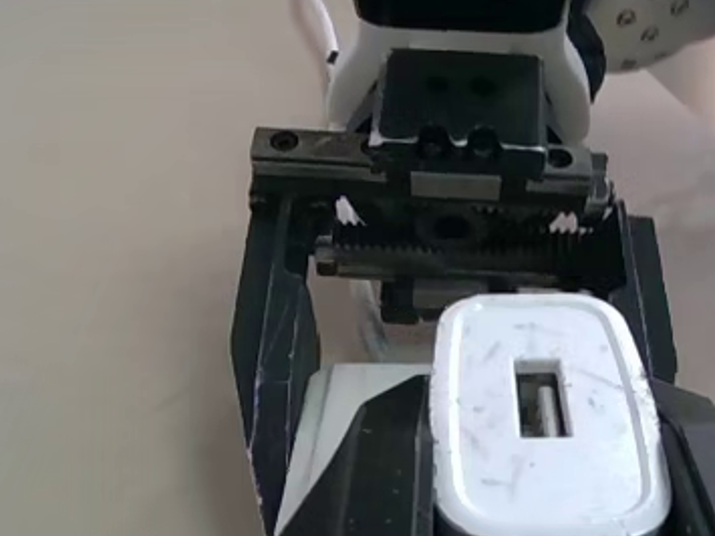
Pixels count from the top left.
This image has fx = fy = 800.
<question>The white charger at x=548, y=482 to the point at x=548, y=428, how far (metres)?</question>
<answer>Best guess: 0.009 m.</answer>
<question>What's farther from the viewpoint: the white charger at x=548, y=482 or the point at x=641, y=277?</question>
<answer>The point at x=641, y=277.</answer>
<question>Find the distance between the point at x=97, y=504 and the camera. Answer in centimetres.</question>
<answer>17.7 cm, roughly.</answer>
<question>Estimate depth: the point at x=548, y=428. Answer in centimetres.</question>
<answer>It's 7.8 cm away.</answer>
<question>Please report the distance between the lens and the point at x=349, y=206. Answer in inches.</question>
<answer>7.1 in, roughly.</answer>
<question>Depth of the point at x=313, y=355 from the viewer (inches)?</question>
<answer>Roughly 6.3 in.</answer>
